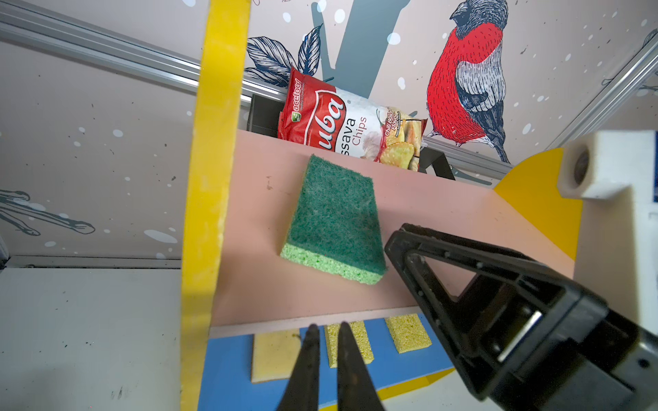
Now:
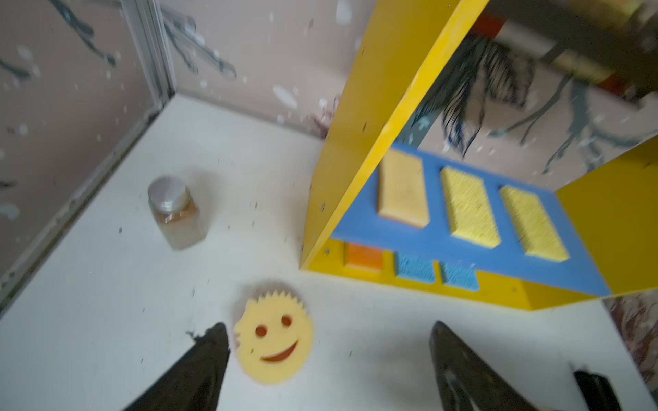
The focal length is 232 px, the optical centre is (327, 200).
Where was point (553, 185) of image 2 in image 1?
hidden
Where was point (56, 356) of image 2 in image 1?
out of view
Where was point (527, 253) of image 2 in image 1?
[400, 352]
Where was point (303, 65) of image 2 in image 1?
[174, 209]
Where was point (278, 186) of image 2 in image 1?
[153, 350]
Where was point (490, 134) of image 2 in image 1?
hidden
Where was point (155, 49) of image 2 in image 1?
out of view
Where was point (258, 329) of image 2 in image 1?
out of view
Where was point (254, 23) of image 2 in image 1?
[107, 185]
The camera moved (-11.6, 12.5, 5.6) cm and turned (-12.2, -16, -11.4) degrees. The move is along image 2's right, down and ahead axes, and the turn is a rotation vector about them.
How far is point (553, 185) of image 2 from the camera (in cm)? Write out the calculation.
In image 1: hidden, so can't triangulate
Estimated depth ≈ 68.6 cm
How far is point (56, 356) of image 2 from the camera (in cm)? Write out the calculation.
In image 1: out of view, so can't triangulate
Estimated depth ≈ 26.5 cm
